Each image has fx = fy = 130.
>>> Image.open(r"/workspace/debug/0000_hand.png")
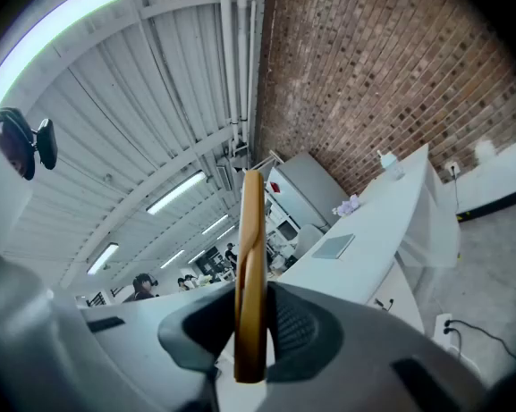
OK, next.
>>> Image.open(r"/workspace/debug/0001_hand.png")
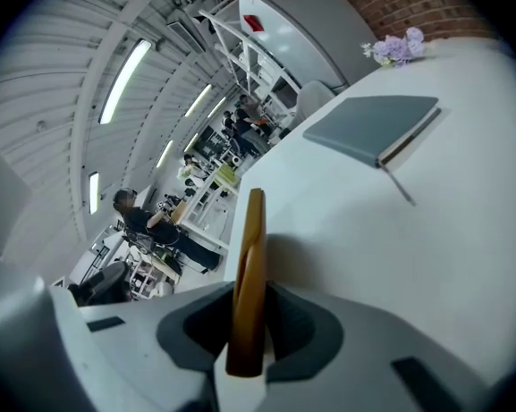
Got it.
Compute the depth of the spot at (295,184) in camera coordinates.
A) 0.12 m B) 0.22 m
B
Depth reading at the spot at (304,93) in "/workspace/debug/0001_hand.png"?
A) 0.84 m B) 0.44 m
A
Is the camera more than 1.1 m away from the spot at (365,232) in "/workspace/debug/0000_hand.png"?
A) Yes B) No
B
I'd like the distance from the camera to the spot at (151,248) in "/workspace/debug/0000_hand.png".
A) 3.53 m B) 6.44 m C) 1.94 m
A
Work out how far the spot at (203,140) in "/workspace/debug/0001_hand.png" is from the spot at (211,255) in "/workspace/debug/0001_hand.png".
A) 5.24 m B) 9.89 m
A
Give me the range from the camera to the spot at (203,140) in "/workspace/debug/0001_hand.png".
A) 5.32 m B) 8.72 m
A
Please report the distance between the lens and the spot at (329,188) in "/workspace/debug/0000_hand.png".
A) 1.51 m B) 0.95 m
A
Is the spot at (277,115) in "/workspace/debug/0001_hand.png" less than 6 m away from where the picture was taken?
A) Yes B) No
A
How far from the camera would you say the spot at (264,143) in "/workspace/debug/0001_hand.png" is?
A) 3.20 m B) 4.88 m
A
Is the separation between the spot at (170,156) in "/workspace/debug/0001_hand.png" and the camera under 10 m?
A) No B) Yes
B
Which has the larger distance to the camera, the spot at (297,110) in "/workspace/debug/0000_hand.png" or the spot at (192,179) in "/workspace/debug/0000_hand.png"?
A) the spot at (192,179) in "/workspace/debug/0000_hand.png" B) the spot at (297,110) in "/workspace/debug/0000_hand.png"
A
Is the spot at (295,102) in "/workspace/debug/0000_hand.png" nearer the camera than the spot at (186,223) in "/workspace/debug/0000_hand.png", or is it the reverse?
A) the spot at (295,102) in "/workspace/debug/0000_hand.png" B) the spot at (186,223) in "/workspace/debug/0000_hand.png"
A
